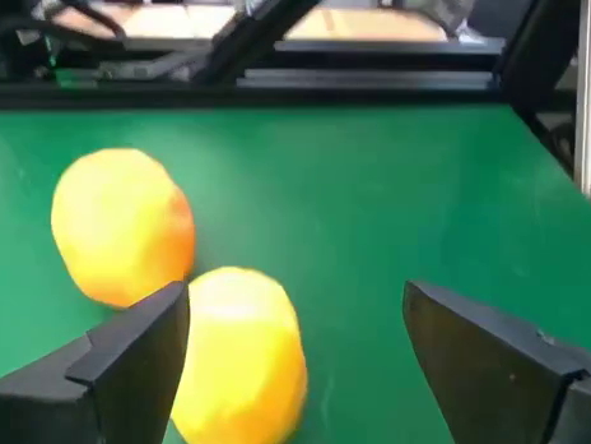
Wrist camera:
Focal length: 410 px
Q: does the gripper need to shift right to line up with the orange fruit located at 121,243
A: nope
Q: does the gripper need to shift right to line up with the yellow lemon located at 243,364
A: nope
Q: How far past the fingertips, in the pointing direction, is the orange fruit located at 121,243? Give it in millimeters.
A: about 44 millimeters
